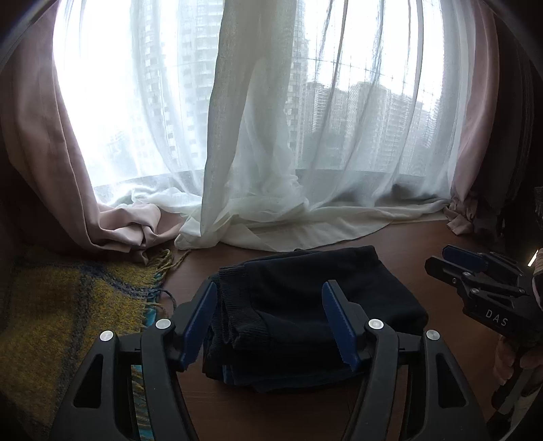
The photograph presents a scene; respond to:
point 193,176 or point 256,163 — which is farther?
point 193,176

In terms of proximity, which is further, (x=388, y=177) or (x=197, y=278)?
(x=388, y=177)

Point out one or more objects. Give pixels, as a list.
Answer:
- wide window [356,101]

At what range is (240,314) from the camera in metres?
0.18

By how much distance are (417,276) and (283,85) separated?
0.52m

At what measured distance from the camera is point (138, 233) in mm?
403

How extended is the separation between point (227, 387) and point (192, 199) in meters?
0.45

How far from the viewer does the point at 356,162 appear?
20.07 inches

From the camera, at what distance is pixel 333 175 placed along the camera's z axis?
0.54 metres

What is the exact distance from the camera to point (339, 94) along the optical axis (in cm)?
37.2

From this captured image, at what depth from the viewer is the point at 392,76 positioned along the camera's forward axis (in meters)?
0.32

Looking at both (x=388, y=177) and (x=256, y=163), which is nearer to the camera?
(x=256, y=163)

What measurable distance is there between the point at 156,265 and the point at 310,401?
40.8 cm

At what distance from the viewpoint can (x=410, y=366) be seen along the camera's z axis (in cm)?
6.0

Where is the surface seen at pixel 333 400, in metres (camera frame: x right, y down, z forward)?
(0.095, 0.253, 0.219)

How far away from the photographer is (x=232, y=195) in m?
0.47

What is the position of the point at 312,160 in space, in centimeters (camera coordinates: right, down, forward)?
(11.1, -17.4, 50.0)

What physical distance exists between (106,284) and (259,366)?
1.017 ft
